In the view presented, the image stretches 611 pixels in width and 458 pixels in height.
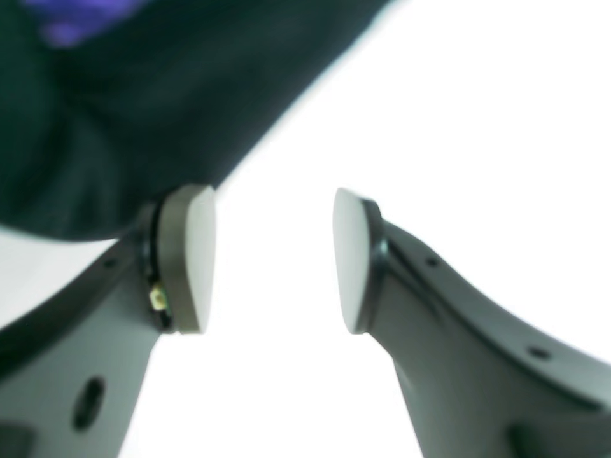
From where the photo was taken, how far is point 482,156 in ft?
0.75

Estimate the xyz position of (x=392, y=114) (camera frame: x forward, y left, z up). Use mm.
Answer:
(219, -52, 70)

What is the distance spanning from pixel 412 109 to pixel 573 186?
0.12m

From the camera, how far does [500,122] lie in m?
0.23

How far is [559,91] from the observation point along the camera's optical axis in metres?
0.23

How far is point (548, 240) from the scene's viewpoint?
23.9 centimetres

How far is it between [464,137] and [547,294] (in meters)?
0.12

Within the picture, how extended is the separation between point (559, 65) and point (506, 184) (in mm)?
82

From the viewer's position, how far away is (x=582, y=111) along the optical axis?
9.36 inches

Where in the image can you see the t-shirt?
[55, 128]

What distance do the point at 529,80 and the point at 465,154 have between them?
0.06m

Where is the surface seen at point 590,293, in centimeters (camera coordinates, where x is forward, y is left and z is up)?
(24.6, -18.5, -4.2)

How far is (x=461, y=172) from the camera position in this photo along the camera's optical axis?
22.8 centimetres

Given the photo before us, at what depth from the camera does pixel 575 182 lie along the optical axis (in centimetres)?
24.0

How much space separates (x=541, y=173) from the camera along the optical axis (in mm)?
236
